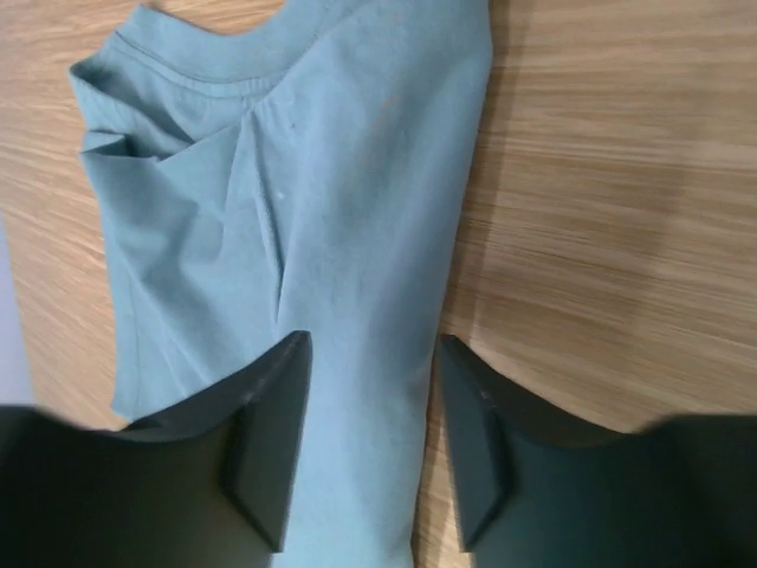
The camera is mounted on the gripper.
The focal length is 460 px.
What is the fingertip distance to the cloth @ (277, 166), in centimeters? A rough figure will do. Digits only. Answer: 9
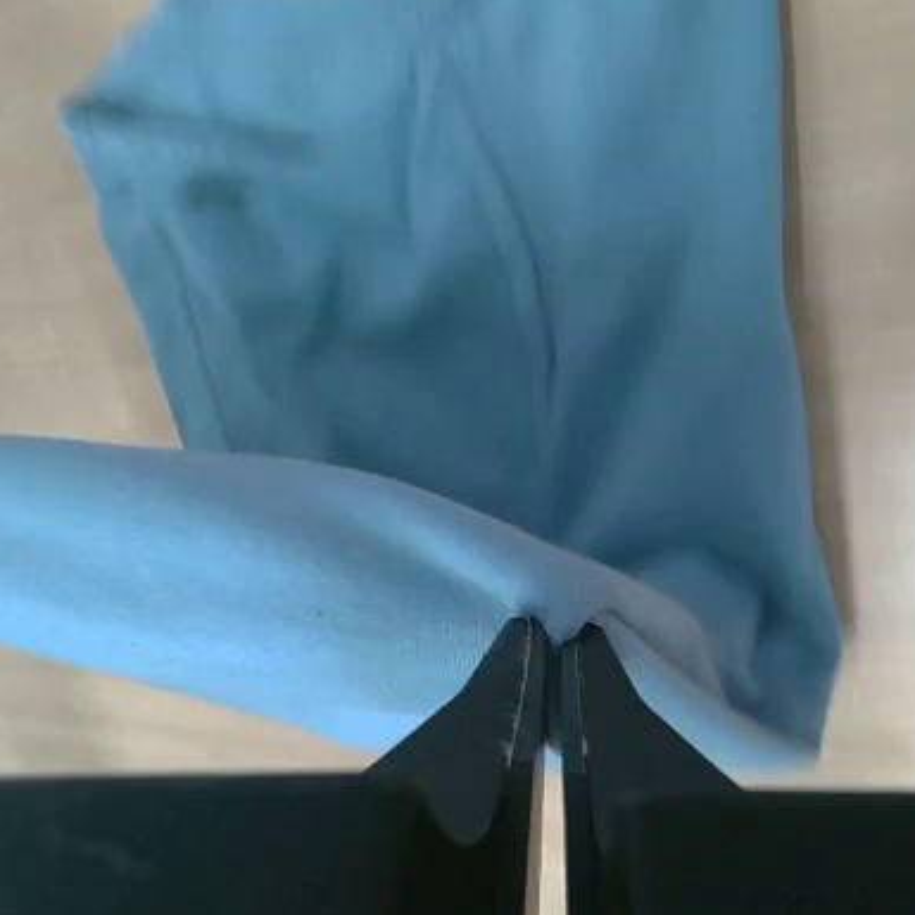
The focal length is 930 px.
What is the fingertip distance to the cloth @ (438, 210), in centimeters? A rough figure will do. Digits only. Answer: 19
